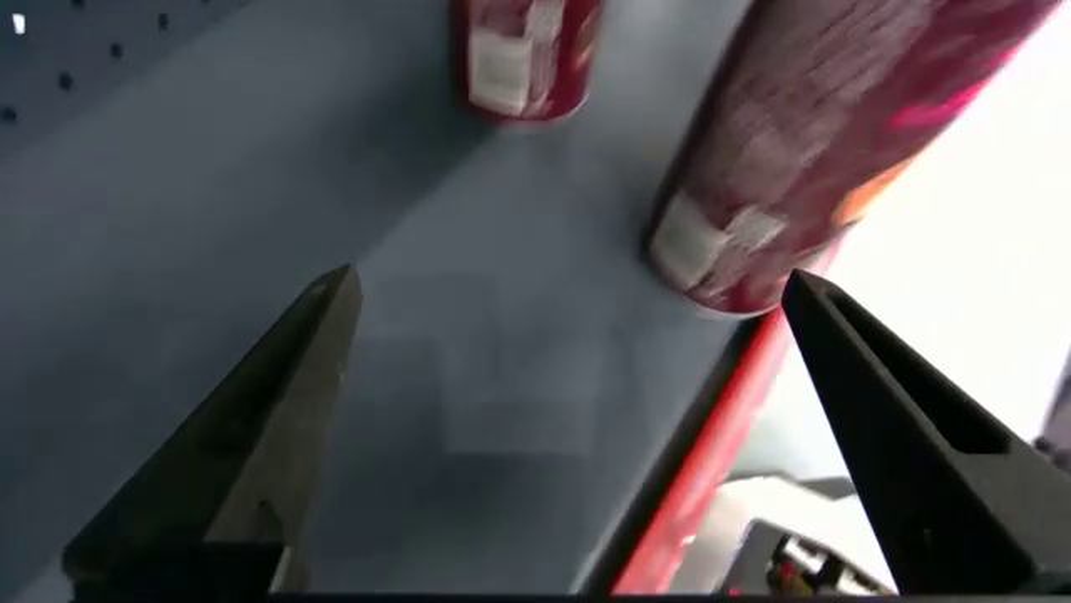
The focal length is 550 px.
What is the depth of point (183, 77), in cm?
25.6
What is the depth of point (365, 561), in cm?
17.0
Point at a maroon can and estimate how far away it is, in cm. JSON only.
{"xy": [526, 39], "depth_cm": 21.5}
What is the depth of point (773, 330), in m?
0.218
